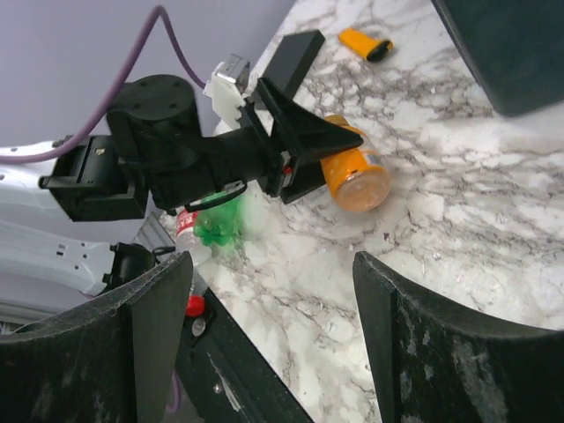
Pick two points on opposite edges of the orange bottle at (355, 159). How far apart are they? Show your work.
Actual span ≈ 5.6 cm
Edges: (324, 175), (374, 150)
Span in the image = √((374 − 324)² + (175 − 150)²) = 56 px
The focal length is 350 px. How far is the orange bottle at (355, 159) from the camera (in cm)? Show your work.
Depth = focal length × actual span / span in the image = 350 × 5.6 / 56 = 35.0 cm
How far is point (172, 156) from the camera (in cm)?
28.6
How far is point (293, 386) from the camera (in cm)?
39.2
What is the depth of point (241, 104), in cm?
37.3
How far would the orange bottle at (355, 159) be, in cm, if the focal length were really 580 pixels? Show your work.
Depth = focal length × actual span / span in the image = 580 × 5.6 / 56 = 58.0 cm
